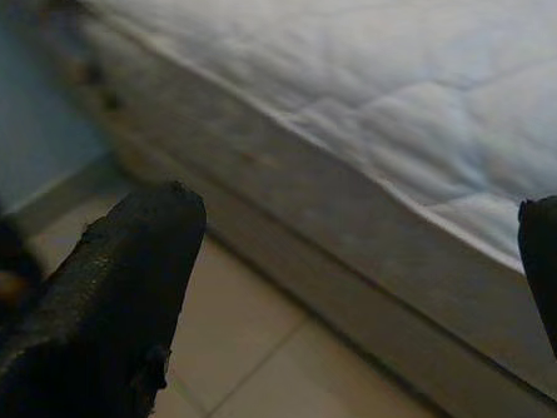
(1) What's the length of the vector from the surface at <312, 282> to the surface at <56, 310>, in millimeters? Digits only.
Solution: 752
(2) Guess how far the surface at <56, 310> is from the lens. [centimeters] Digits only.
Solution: 6.4
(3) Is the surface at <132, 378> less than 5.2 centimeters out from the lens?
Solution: no
